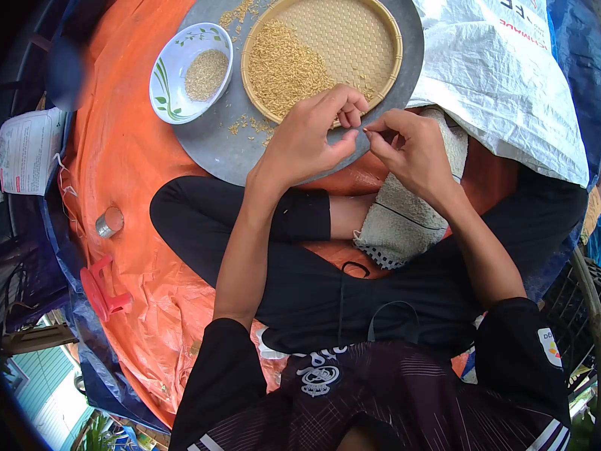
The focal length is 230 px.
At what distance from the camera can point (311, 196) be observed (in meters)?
0.380

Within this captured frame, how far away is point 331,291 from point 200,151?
1.171 feet

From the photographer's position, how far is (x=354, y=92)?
200 millimetres

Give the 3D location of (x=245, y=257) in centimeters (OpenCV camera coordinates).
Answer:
(-7.0, 4.0, 28.6)

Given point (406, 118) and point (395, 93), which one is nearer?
point (406, 118)

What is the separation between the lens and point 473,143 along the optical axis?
334 millimetres

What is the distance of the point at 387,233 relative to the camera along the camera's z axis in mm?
357

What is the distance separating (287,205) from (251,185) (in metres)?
0.113

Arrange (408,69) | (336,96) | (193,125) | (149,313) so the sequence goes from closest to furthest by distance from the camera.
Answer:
(336,96)
(408,69)
(193,125)
(149,313)

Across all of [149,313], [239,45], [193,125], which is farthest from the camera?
[149,313]

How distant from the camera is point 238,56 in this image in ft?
1.125

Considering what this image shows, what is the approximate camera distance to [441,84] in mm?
266

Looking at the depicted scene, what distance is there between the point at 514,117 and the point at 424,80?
15.9cm

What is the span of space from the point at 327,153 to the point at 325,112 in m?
0.047

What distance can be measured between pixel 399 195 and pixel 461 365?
1.407ft

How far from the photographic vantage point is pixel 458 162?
11.41 inches

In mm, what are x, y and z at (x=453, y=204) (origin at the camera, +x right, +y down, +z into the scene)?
(172, -22, 218)

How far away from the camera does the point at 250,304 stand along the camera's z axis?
332mm

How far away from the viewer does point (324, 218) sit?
1.212ft

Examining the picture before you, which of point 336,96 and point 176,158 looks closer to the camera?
point 336,96

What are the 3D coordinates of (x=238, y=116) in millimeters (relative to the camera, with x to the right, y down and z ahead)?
(-121, -202, 392)

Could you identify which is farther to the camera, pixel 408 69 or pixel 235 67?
pixel 235 67

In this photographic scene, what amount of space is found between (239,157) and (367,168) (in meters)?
0.235
